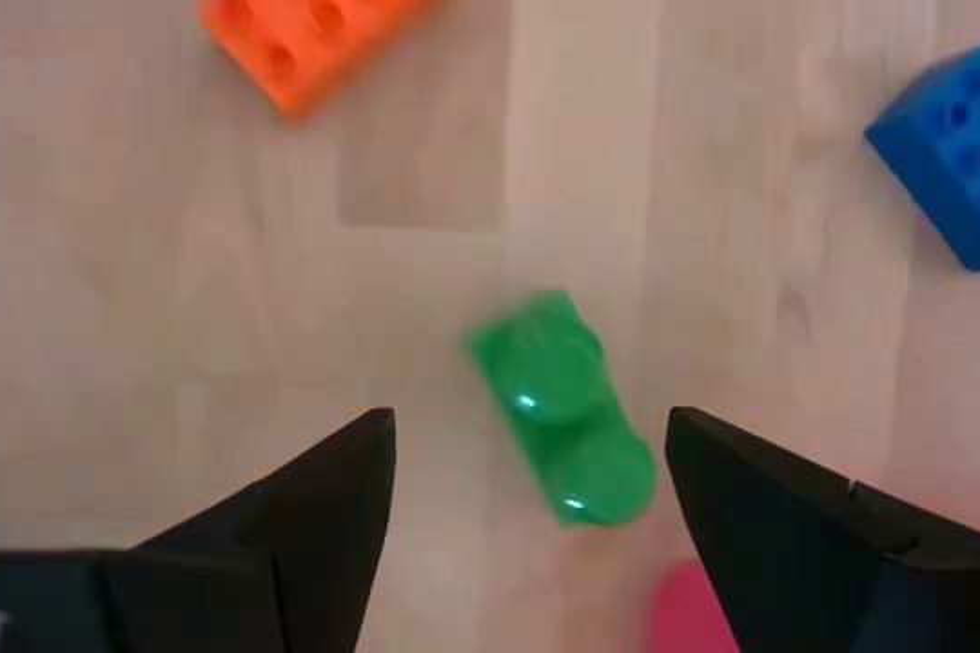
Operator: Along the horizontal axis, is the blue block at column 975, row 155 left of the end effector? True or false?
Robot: False
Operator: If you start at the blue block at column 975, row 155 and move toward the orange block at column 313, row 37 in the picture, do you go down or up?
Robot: Up
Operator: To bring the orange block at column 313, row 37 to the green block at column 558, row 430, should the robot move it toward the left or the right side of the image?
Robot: Right
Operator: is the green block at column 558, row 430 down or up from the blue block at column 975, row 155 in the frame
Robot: Down
